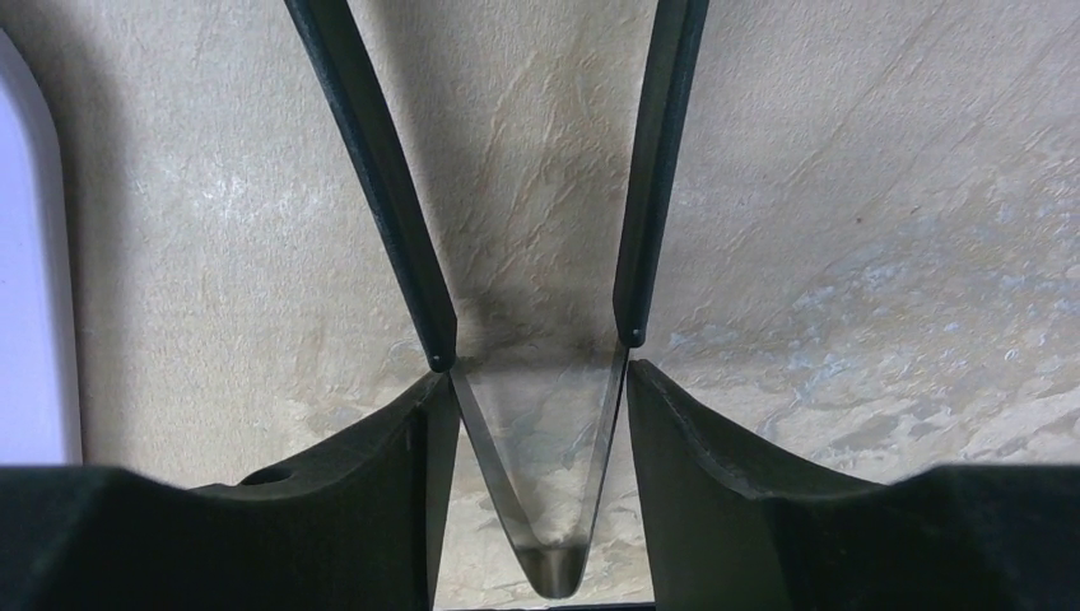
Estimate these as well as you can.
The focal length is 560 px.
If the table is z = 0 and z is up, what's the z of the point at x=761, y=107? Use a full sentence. Relative to the table, the height of the point at x=761, y=107 is 0.0 centimeters.
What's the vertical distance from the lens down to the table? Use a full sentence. The lens's height over the table is 12.1 centimeters.
